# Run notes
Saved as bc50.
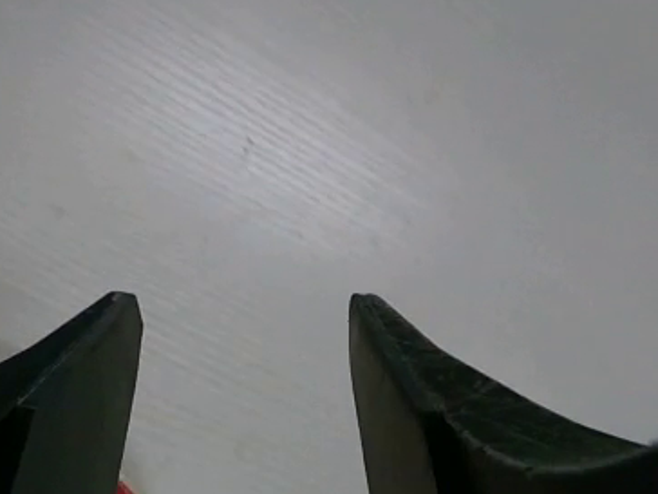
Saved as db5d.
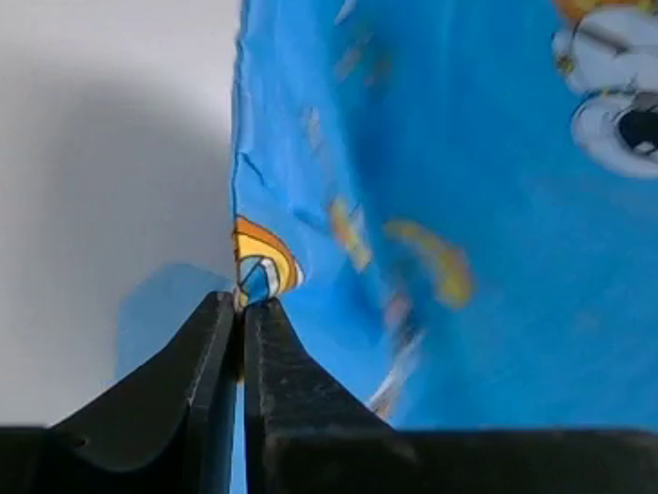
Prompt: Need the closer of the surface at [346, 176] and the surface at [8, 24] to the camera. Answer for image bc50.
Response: The surface at [8, 24].

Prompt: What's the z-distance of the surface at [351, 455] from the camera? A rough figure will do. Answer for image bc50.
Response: Roughly 34 centimeters.

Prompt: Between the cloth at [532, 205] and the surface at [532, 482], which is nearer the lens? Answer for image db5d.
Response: The surface at [532, 482].

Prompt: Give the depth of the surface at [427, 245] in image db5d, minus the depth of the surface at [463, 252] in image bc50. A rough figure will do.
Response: -13 centimeters.

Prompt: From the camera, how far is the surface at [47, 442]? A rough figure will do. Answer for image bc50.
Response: Roughly 9 centimeters.

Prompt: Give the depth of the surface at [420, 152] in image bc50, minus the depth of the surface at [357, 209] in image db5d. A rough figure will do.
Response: 12 centimeters.

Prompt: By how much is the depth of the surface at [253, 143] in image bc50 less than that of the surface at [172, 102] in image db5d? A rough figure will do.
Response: 5 centimeters.

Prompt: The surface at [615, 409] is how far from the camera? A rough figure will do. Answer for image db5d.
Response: Roughly 24 centimeters.

